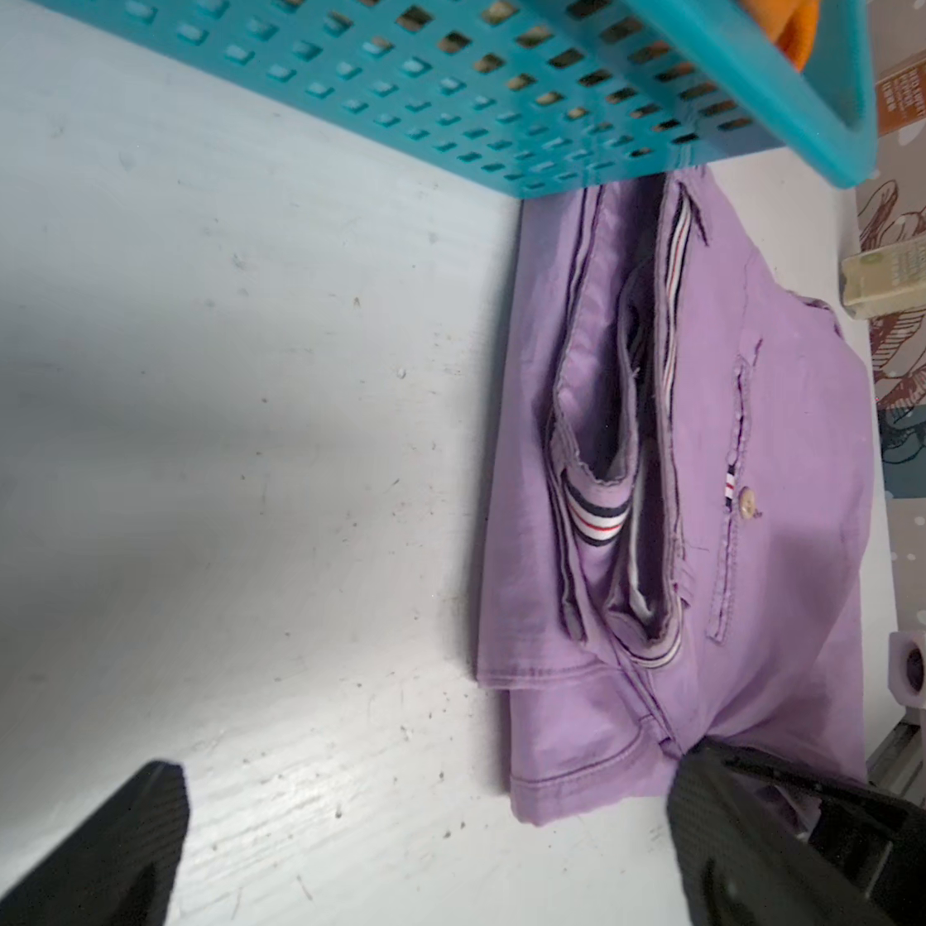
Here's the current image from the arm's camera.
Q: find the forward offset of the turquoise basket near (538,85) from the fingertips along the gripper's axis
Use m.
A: 0.094
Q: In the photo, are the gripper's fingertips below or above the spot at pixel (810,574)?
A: below
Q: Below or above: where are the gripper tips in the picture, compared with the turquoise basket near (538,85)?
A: below
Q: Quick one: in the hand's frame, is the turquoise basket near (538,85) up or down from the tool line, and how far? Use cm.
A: up: 10.4
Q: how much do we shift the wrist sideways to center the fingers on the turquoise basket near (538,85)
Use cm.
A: right: 2.4
